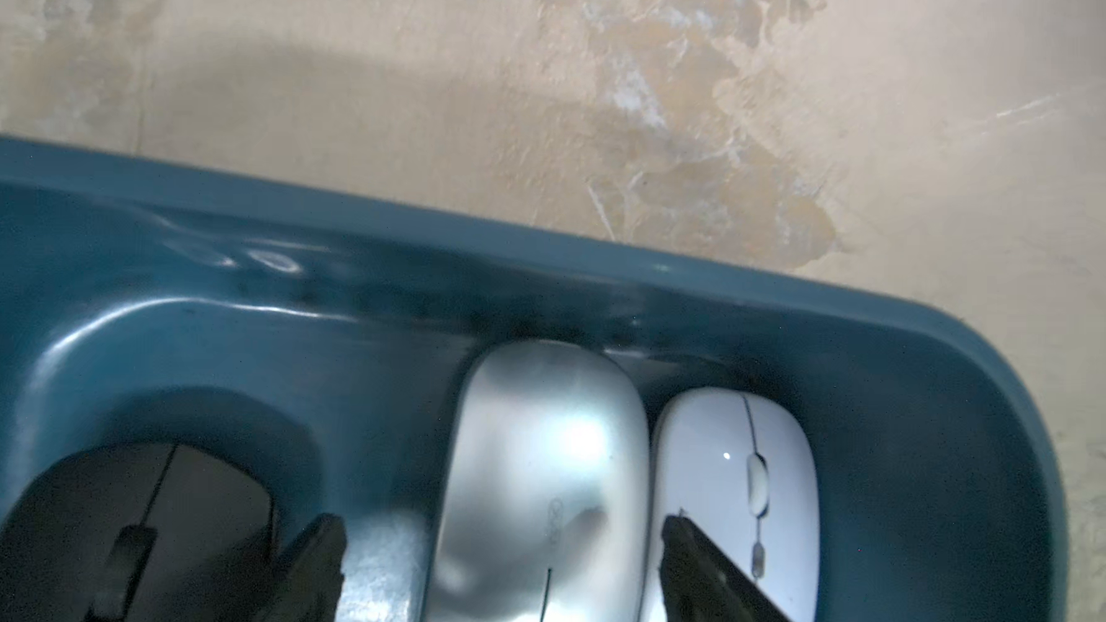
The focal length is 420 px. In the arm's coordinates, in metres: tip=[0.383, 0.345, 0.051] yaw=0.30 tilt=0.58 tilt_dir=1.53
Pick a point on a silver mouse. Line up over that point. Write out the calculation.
Silver mouse: pixel (541, 537)
Where the gripper would land: (501, 533)
Gap right in the picture ≈ 0.010 m
Gap up in the picture ≈ -0.001 m
Picture right, in the arm's axes = (cos(yaw), sin(yaw)) = (cos(0.30), sin(0.30)) = (0.955, 0.296)
Picture up, in the arm's axes = (-sin(yaw), cos(yaw)) = (-0.296, 0.955)
Move = gap right * picture right + gap up * picture up = 0.010 * (0.955, 0.296) + (-0.001) * (-0.296, 0.955) = (0.010, 0.002) m
Target = tip + move = (0.383, 0.345) + (0.010, 0.002) = (0.393, 0.347) m
Distance to move = sqrt(0.010^2 + 0.002^2) = 0.010 m
Lined up already (within 0.02 m)? 0.010 < 0.02, so yes
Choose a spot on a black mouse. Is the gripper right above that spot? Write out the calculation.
Black mouse: pixel (136, 543)
Where the gripper would land: (501, 533)
Gap right in the picture ≈ -0.078 m
Gap up in the picture ≈ 0.002 m
Picture right, in the arm's axes = (cos(yaw), sin(yaw)) = (cos(0.30), sin(0.30)) = (0.955, 0.296)
Picture up, in the arm's axes = (-sin(yaw), cos(yaw)) = (-0.296, 0.955)
Move = gap right * picture right + gap up * picture up = -0.078 * (0.955, 0.296) + 0.002 * (-0.296, 0.955) = (-0.075, -0.021) m
Target = tip + move = (0.383, 0.345) + (-0.075, -0.021) = (0.308, 0.324) m
Distance to move = sqrt((-0.075)^2 + (-0.021)^2) = 0.078 m
Lined up (within 0.02 m)? 0.078 >= 0.02, so no
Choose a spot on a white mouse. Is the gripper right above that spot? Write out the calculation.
White mouse: pixel (735, 470)
Where the gripper would land: (501, 533)
Gap right in the picture ≈ 0.069 m
Gap up in the picture ≈ 0.010 m
Picture right, in the arm's axes = (cos(yaw), sin(yaw)) = (cos(0.30), sin(0.30)) = (0.955, 0.296)
Picture up, in the arm's axes = (-sin(yaw), cos(yaw)) = (-0.296, 0.955)
Move = gap right * picture right + gap up * picture up = 0.069 * (0.955, 0.296) + 0.010 * (-0.296, 0.955) = (0.063, 0.030) m
Target = tip + move = (0.383, 0.345) + (0.063, 0.030) = (0.446, 0.375) m
Distance to move = sqrt(0.063^2 + 0.030^2) = 0.070 m
Lined up (within 0.02 m)? 0.070 >= 0.02, so no
